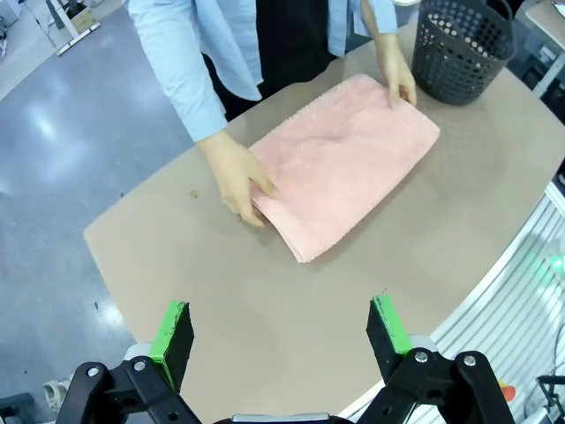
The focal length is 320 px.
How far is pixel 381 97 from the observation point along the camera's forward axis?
0.644 meters

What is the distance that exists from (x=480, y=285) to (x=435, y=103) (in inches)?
17.96

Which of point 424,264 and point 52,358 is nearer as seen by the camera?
point 424,264

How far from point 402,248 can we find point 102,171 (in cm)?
173.2

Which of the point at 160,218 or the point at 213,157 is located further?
the point at 160,218

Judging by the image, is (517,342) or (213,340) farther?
(517,342)

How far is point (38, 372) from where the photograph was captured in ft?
4.114

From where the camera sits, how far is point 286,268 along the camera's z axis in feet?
1.852

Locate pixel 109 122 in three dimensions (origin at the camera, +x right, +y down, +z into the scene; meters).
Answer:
(-1.121, -0.614, 1.807)

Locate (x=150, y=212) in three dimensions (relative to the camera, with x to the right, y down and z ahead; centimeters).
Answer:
(-26.6, -0.9, 61.3)

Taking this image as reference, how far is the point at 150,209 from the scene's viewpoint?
615 mm

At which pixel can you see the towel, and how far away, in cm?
(344, 162), 59.6 cm

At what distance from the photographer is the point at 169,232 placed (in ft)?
1.958

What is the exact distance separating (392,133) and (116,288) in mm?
634

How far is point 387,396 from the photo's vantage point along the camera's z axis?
8.2 centimetres

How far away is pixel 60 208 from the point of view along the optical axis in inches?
63.35

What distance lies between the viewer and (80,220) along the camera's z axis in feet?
5.172

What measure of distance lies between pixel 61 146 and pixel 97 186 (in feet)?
1.762
